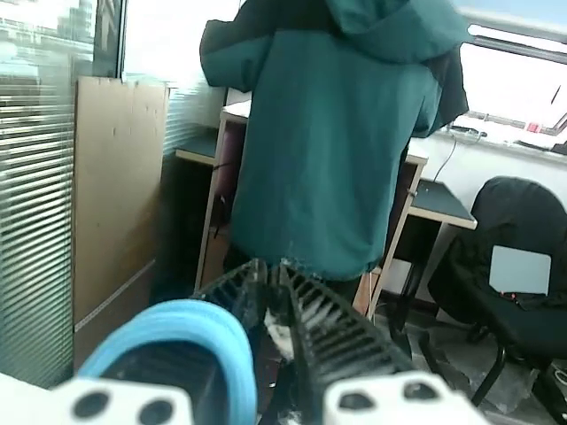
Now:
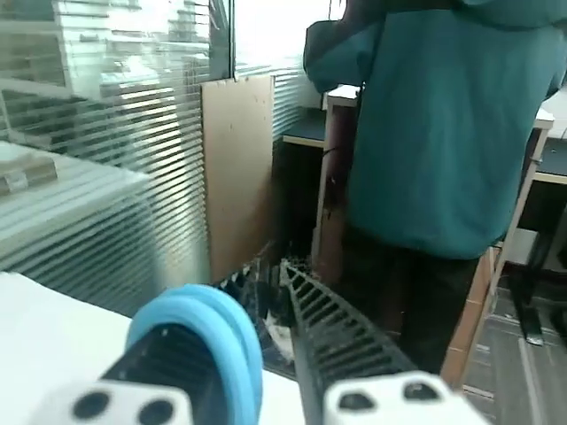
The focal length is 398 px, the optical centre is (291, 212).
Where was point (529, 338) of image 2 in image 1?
hidden
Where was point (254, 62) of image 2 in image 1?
[147, 67]
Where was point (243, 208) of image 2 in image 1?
[121, 223]
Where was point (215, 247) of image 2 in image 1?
[82, 265]
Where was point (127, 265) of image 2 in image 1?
out of view
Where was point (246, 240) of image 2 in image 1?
[123, 259]
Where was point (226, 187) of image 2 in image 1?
[101, 197]
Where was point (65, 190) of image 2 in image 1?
out of view
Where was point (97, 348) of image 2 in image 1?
out of view
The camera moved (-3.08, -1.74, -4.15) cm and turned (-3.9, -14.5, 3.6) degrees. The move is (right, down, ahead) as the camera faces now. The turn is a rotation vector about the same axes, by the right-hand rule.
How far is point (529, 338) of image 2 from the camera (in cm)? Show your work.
In image 1: hidden, so can't triangulate
Depth ≈ 171.9 cm
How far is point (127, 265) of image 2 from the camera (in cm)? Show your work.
In image 1: out of view, so can't triangulate
Depth ≈ 92.4 cm
